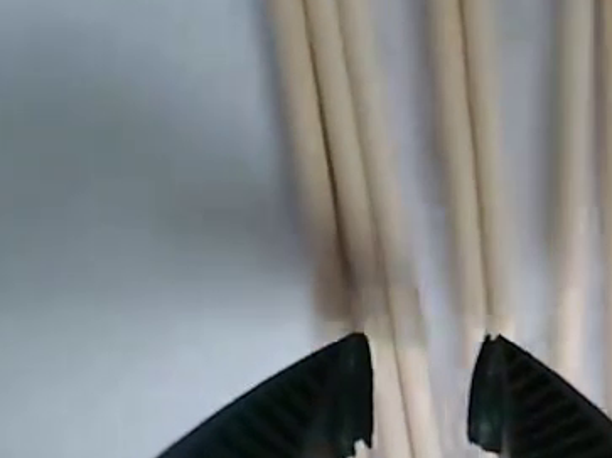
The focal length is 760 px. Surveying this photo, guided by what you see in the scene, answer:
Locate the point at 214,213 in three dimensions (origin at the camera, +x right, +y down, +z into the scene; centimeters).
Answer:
(-1.6, -0.3, 13.8)

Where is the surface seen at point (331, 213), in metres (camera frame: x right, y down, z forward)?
(0.005, -0.003, 0.139)

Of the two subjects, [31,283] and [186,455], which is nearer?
[186,455]

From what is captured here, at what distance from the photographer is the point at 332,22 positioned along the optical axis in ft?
0.44

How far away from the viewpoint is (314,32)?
0.437 ft

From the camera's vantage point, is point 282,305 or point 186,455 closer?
point 186,455

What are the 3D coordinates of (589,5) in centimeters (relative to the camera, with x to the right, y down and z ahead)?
(5.1, -4.0, 13.2)

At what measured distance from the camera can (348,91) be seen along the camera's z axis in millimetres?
135

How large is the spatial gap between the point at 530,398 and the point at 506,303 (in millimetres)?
38

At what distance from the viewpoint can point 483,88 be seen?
135 millimetres

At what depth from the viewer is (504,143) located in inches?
5.43

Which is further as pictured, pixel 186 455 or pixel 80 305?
pixel 80 305

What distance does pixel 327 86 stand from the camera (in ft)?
0.44

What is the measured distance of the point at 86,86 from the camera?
0.13 metres

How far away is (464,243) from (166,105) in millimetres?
59

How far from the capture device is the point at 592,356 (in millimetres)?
145

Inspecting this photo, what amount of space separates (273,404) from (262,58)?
6.0 cm

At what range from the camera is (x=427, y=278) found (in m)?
0.14

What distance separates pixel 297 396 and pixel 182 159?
0.157 ft

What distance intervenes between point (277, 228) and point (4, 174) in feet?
0.15

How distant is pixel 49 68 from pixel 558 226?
9.4 centimetres
